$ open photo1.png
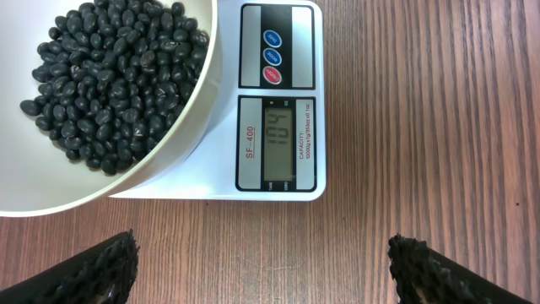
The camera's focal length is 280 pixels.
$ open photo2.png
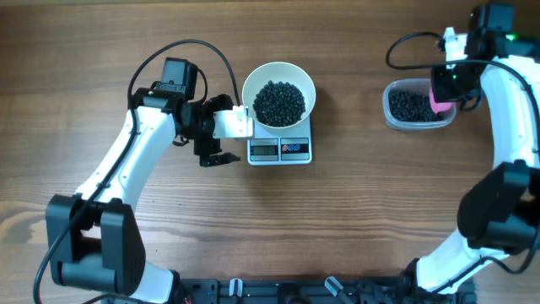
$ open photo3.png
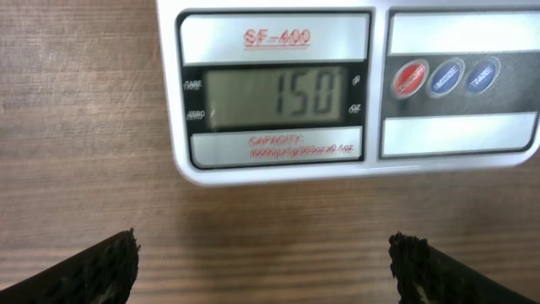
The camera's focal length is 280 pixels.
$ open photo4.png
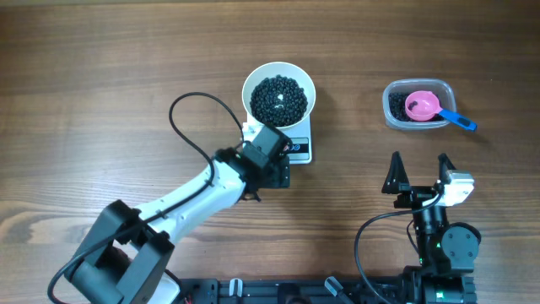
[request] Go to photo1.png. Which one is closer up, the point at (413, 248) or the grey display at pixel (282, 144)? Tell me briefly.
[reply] Closer: the point at (413, 248)
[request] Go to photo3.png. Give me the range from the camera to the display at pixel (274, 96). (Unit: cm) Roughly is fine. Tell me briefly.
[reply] Roughly 10cm.
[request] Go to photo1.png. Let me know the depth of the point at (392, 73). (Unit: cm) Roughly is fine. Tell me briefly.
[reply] 21cm, roughly.
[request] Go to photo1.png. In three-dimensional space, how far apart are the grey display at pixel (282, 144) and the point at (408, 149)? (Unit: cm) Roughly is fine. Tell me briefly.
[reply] 10cm or so.
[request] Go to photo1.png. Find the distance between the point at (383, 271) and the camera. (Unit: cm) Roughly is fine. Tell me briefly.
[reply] 19cm.
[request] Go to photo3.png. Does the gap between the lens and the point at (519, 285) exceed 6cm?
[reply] yes
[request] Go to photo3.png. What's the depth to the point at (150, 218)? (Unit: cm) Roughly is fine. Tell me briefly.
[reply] About 12cm from the camera.
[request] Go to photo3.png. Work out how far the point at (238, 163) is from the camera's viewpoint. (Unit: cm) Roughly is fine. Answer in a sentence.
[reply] Its depth is about 10cm.
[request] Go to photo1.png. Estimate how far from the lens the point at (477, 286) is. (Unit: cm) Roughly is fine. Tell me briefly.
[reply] Estimated at 6cm.
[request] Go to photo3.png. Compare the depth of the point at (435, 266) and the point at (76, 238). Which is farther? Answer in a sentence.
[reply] The point at (76, 238) is further away.
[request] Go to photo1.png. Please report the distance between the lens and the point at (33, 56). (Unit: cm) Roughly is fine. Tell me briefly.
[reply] Roughly 19cm from the viewpoint.
